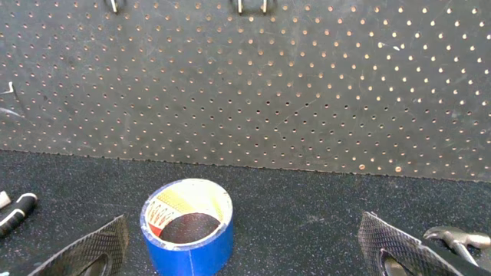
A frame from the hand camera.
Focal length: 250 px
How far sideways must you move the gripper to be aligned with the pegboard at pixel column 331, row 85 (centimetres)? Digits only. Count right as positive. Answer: 10.6
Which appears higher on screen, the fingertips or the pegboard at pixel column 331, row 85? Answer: the pegboard at pixel column 331, row 85
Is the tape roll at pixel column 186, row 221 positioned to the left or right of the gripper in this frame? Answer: left
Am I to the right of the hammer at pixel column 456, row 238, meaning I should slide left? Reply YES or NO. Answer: NO
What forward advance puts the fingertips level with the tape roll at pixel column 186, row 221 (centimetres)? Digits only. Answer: 14.0
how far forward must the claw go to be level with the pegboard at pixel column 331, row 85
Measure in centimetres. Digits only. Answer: 24.2
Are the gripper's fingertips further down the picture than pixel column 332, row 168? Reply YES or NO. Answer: YES
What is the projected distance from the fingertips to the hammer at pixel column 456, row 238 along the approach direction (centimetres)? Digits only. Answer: 11.0
